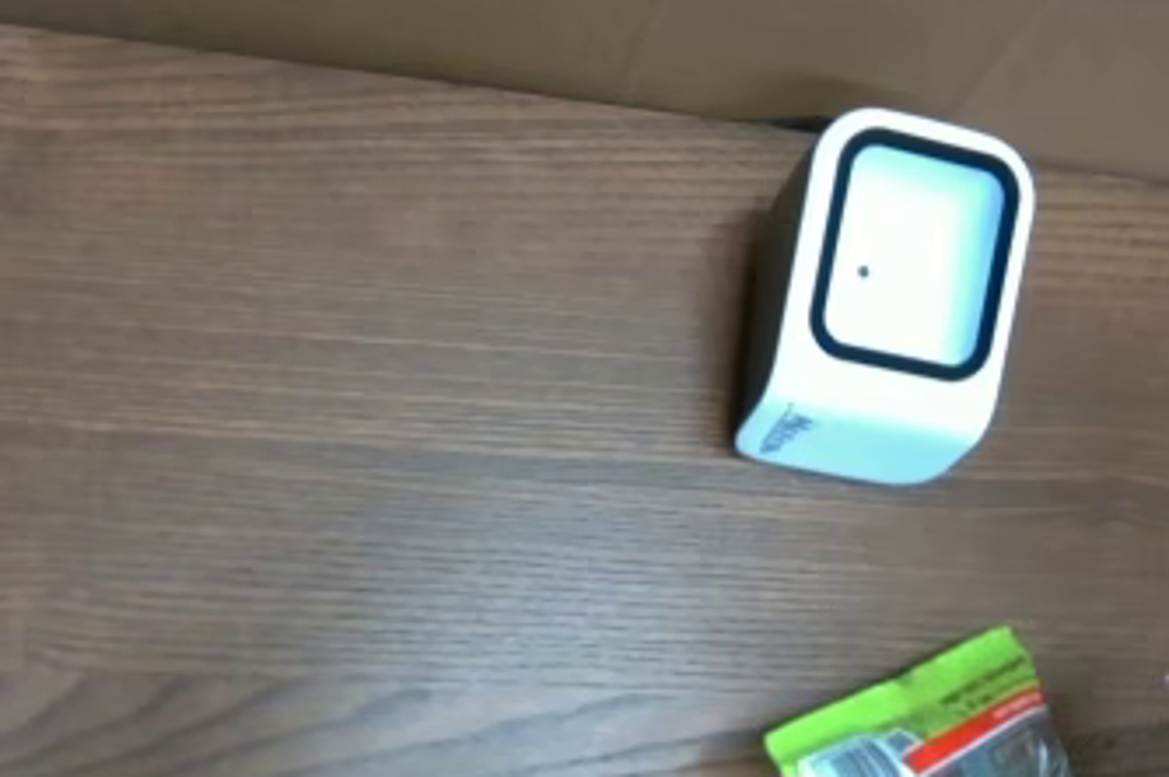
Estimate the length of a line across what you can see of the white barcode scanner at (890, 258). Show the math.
Actual span ≈ 13.9 cm
Opposite edges: (848, 478), (918, 118)
Span in the image = √((918 − 848)² + (478 − 118)²) = 367 px
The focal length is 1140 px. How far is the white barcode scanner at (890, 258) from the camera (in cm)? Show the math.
Distance from the camera = focal length × actual span ÷ span in the image = 1140 × 13.9 ÷ 367 = 43.2 cm
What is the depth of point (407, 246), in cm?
45.8
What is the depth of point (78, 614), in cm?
39.9
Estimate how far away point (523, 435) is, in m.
0.450
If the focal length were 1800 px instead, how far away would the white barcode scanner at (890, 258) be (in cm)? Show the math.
Distance from the camera = focal length × actual span ÷ span in the image = 1800 × 13.9 ÷ 367 = 68.2 cm
